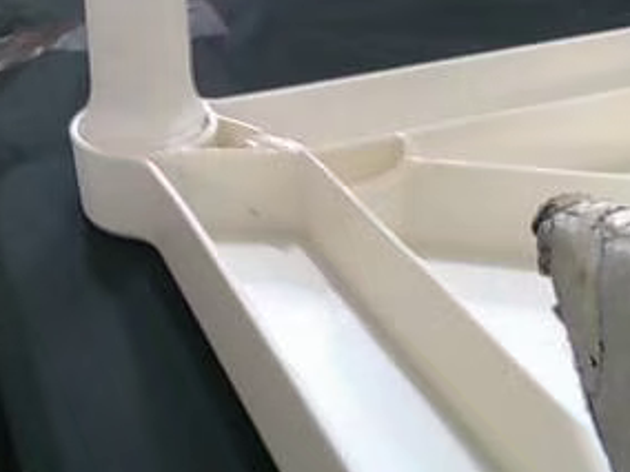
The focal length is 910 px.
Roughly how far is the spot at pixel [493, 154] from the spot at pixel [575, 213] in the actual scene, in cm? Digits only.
25.4
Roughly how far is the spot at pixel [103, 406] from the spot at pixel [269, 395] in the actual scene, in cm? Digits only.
5.2
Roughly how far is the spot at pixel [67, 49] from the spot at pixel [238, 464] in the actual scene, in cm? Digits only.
30.9
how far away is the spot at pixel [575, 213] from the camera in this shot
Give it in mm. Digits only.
98
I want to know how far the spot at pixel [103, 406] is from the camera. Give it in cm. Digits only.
25.0
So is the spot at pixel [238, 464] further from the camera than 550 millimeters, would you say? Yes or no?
no
